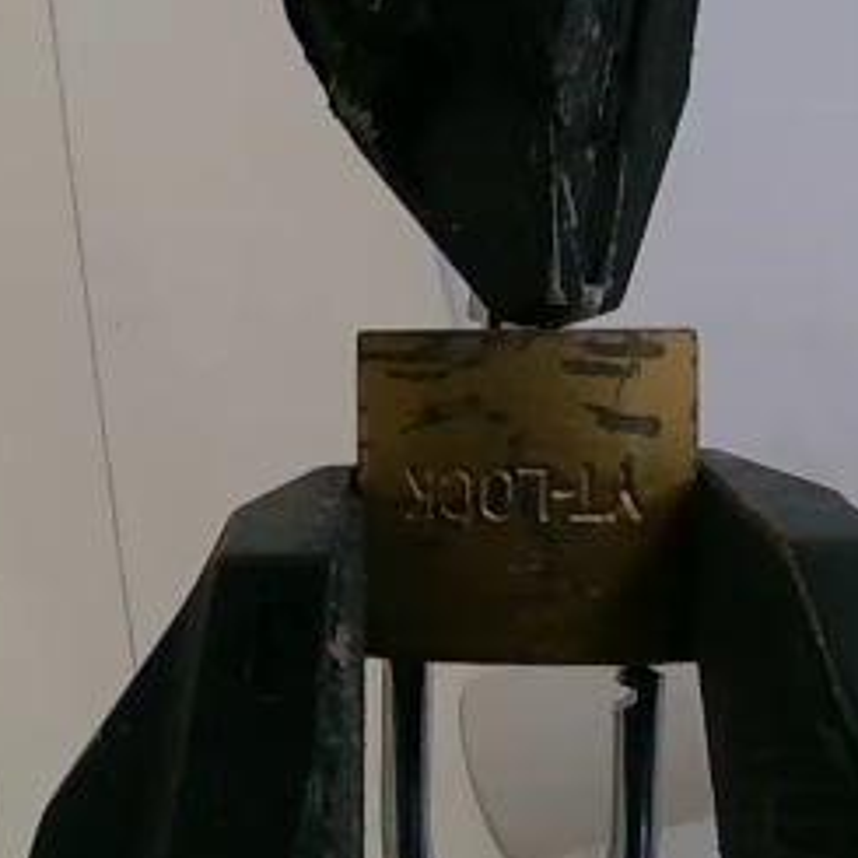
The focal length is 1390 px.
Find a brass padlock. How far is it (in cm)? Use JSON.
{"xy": [523, 457], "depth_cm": 9.8}
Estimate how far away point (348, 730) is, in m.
0.08
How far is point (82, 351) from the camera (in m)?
0.33
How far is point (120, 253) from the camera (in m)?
0.36
